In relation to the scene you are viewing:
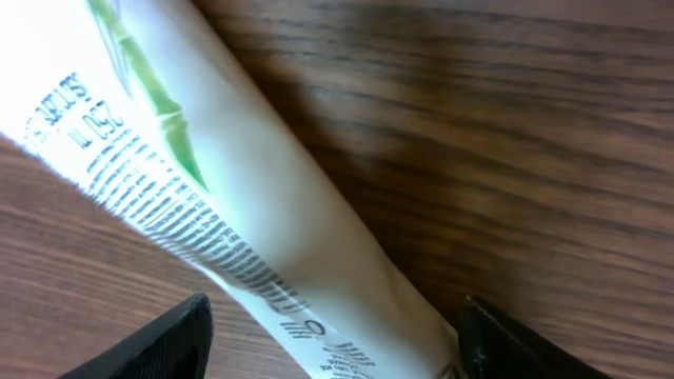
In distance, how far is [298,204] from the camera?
8.8 cm

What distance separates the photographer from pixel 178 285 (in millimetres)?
137

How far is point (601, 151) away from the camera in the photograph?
3.71 inches

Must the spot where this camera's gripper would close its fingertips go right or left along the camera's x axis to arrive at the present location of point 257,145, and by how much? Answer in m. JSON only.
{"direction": "left", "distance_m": 0.019}

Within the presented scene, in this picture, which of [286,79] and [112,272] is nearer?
[286,79]

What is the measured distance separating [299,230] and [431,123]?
0.048 meters

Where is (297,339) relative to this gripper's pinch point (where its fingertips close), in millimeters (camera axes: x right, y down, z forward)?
(-11, 13, 13)

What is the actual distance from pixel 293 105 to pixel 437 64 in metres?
0.042

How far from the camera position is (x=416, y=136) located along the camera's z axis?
100mm

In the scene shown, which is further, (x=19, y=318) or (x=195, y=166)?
(x=19, y=318)

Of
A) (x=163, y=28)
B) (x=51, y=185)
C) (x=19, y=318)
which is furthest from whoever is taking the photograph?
(x=19, y=318)

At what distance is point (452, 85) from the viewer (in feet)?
0.306

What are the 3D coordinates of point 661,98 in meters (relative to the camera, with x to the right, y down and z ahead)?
(0.085, -0.023, 0.087)

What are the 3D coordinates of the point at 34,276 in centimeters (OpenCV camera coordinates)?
(-13.1, 3.9, 14.8)

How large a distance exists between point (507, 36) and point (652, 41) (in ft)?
0.111

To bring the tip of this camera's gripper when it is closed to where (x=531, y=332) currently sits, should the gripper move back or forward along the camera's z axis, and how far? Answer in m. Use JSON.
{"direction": "back", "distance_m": 0.025}

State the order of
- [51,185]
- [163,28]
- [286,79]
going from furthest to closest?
1. [51,185]
2. [286,79]
3. [163,28]

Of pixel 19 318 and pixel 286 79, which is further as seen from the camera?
pixel 19 318

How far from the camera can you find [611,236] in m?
0.103

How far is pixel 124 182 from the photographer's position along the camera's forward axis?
85mm

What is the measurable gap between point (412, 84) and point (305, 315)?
71 mm

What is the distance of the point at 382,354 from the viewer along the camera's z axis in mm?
99

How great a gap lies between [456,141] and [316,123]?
4.1 centimetres

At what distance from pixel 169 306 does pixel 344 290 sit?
0.297 feet

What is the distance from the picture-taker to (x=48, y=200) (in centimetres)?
13.0

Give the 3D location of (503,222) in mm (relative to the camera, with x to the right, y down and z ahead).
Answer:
(53, 11, 107)

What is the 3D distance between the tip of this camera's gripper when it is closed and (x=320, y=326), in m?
0.007
